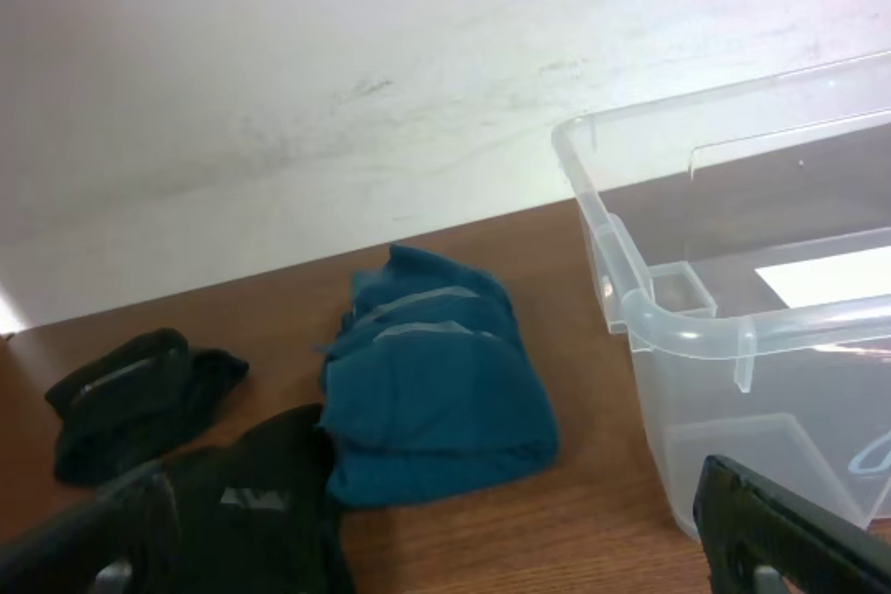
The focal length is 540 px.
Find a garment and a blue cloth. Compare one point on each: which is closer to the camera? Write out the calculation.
Garment: at (136, 401), depth ≈ 39.1 cm
Blue cloth: at (436, 418), depth ≈ 27.6 cm
Compare the depths: 27.6 < 39.1
Answer: blue cloth
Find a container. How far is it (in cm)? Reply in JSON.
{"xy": [771, 188], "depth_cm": 40.4}
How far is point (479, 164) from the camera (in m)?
0.60
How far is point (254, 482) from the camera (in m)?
0.27
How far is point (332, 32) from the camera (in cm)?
53.0
